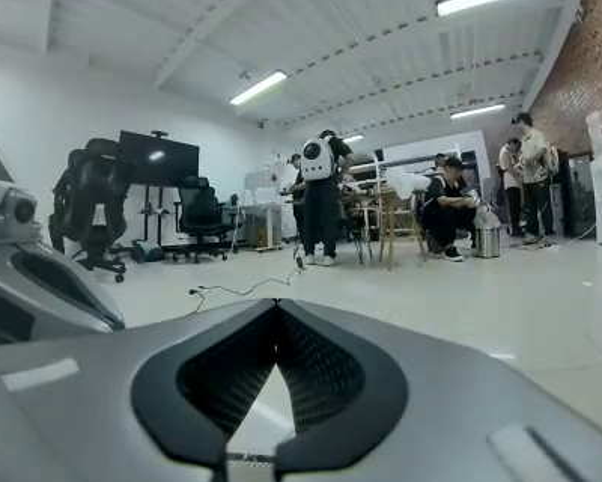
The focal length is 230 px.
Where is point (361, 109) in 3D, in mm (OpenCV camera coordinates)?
(1330, -2682, 4136)

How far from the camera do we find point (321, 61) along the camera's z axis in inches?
109.13

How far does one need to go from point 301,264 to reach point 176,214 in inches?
64.78

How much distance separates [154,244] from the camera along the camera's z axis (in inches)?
102.34

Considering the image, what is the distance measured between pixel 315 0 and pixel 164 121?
2.93 metres

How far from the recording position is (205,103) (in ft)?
11.69

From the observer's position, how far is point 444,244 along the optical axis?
7.924 ft

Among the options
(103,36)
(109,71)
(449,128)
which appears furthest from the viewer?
(449,128)

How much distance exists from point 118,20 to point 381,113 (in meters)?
5.16

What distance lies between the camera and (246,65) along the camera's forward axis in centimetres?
273.4

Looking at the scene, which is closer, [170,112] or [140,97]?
[140,97]

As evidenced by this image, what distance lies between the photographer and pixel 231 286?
1661 mm

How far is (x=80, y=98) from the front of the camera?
189.5 cm

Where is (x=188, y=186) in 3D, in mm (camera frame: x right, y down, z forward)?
(-1591, -739, 2906)

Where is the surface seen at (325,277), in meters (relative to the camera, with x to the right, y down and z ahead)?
(0.208, 0.311, 1.931)

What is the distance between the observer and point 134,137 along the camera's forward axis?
7.770 ft

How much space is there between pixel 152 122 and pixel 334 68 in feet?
10.04

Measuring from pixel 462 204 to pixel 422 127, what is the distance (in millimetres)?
3512

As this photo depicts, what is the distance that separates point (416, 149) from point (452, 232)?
3518 millimetres

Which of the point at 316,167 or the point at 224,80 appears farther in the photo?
the point at 224,80

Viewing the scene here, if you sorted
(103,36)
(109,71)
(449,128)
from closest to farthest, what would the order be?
(103,36) < (109,71) < (449,128)

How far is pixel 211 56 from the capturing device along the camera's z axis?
241.7 centimetres

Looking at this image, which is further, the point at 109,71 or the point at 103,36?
the point at 109,71
